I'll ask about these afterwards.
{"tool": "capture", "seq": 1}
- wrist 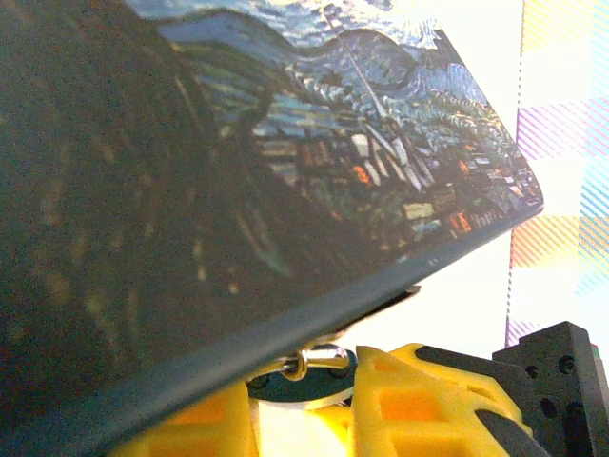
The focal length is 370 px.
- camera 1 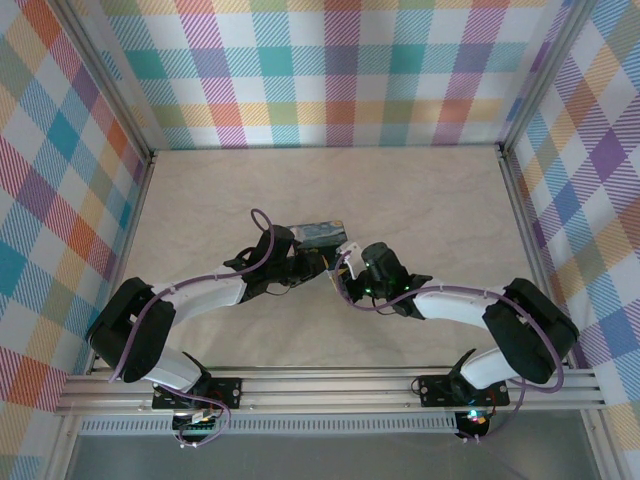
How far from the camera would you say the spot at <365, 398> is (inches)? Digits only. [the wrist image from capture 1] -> 2.7
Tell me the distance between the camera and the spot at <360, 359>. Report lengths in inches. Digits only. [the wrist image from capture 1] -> 3.2
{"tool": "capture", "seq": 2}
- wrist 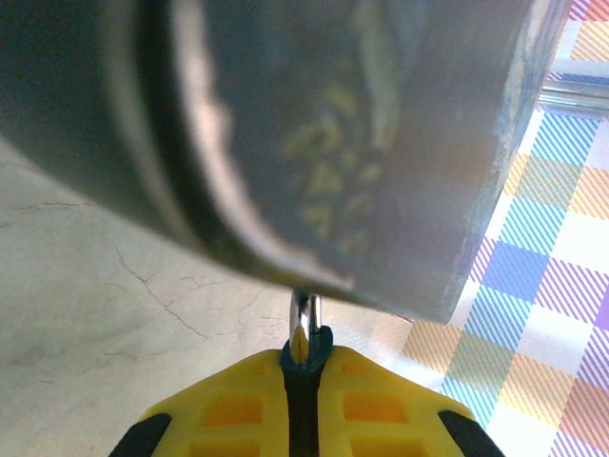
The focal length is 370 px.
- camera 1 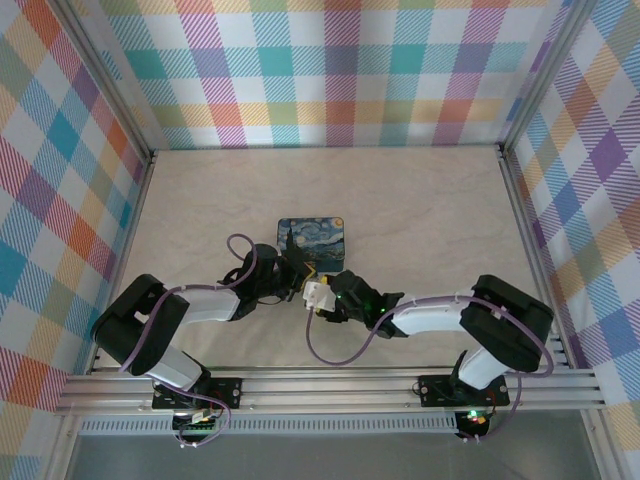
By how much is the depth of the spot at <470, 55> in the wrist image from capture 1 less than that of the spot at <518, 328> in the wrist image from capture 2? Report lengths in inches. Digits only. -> 9.5
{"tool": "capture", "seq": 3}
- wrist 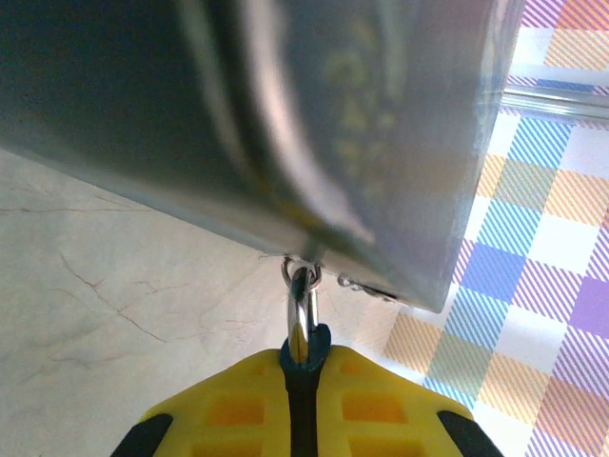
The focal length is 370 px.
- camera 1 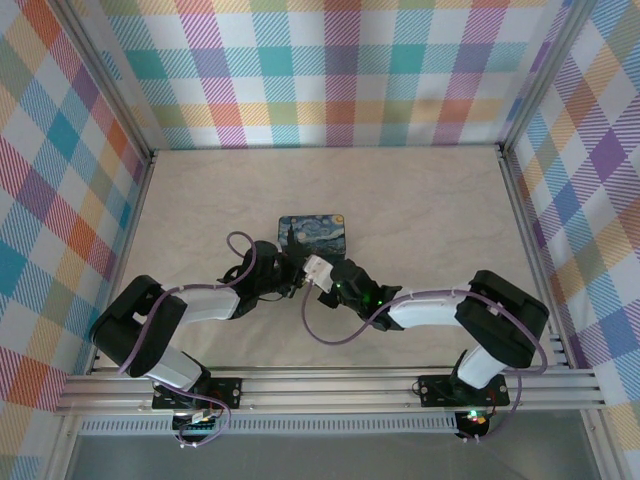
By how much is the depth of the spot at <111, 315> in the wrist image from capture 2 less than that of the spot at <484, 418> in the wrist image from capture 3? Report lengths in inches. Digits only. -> 20.6
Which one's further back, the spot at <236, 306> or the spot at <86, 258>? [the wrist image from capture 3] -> spot at <236, 306>
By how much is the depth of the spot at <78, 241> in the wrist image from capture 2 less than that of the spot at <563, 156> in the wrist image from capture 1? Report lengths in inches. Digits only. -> 19.2
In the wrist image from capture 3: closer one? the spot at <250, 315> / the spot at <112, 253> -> spot at <112, 253>
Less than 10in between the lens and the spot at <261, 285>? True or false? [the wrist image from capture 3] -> true
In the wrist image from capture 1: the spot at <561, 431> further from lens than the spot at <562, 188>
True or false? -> false
